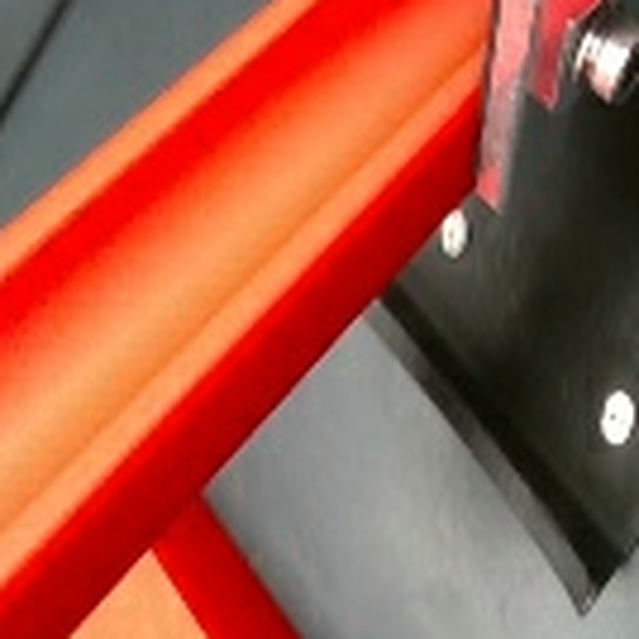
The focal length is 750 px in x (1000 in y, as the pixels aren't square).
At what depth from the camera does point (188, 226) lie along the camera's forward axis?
13.0cm

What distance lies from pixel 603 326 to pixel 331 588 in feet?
0.414

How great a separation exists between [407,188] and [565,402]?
0.141m

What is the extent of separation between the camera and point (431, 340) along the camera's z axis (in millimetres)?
256

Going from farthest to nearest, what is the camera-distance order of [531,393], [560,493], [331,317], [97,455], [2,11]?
[2,11] → [531,393] → [560,493] → [331,317] → [97,455]

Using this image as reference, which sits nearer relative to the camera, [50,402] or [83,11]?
[50,402]

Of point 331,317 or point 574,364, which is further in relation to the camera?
point 574,364

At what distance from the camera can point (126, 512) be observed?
4.66 inches

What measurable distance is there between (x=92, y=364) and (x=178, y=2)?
26.8 cm

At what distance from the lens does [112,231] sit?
0.127 metres

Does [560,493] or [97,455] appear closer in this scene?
[97,455]

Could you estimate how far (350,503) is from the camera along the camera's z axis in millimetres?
292

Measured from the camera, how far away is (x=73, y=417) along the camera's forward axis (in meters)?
0.119

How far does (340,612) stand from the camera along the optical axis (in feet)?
0.952

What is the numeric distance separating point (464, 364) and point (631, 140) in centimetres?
8.3

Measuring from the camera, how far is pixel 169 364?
4.64 inches

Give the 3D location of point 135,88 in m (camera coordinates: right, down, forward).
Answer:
(-0.089, -0.085, 0.365)

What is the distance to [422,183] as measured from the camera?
0.137 m

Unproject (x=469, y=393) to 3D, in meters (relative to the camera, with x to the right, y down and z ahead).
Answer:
(0.048, 0.018, 0.239)

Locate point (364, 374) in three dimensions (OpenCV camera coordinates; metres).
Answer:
(0.018, 0.016, 0.295)

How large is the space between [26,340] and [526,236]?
0.615 feet

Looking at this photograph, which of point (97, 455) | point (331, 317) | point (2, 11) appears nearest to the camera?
point (97, 455)
